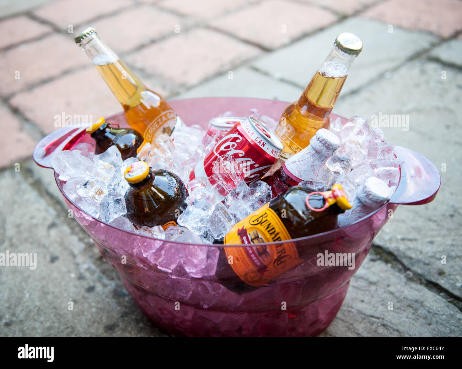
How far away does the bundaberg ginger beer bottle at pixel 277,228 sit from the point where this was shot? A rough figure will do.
About 504 millimeters
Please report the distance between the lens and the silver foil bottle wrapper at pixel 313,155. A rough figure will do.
About 559 millimeters
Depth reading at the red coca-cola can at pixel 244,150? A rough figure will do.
About 570 millimeters
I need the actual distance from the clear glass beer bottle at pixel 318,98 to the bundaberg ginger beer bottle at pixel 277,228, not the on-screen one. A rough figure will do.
About 197 millimeters
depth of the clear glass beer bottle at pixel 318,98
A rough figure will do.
About 617 millimeters
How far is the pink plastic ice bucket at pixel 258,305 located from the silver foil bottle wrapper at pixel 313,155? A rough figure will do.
About 178 millimeters
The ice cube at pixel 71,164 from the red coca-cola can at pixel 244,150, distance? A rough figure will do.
About 208 millimeters
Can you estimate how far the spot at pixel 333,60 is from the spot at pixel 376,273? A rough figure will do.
About 343 millimeters
